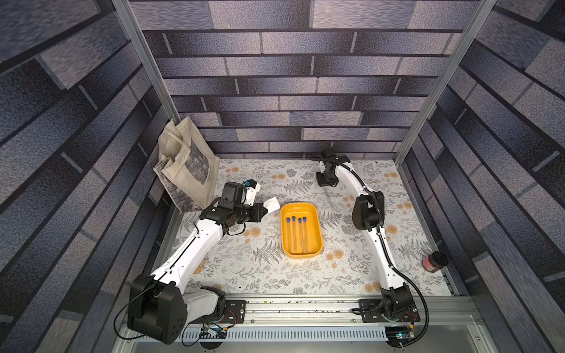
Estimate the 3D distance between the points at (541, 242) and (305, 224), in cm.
71.6
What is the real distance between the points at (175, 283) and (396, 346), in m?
0.72
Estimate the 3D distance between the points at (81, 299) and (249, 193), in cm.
53.9
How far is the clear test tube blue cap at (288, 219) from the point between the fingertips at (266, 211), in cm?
19.5
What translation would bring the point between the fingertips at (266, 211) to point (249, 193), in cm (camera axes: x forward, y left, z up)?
-7.3, 5.3, 7.6
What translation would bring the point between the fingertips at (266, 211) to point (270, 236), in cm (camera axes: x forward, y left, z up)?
11.3, -0.8, -12.7
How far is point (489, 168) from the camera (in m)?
0.70
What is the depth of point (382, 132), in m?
1.15
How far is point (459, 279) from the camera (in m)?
0.83
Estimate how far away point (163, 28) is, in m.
0.77
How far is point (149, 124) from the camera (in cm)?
87.6
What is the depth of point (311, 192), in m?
1.09
